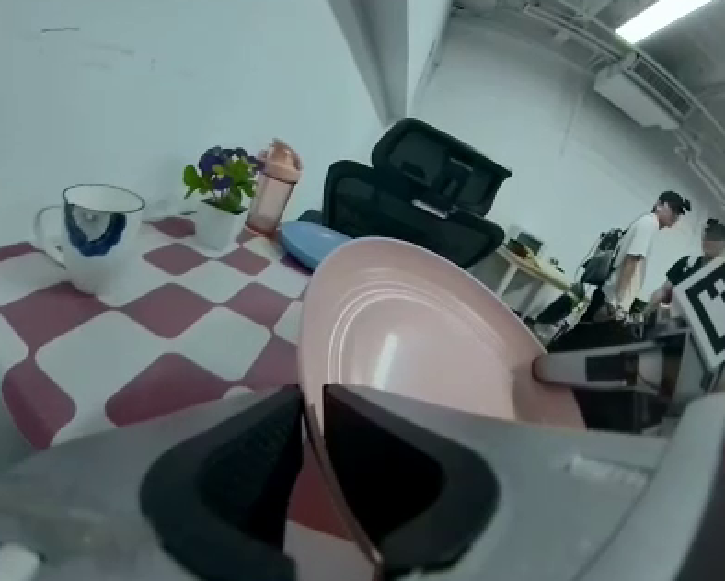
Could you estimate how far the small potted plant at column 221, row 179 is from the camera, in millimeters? About 328 mm.
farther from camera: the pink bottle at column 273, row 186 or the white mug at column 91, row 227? The pink bottle.
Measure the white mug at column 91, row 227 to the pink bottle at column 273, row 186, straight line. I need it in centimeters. About 37.9 cm.
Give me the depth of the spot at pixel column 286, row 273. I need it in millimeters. About 433 mm.
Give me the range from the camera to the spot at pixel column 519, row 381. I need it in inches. About 8.8 in.
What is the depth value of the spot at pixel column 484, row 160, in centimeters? About 55.1 cm.
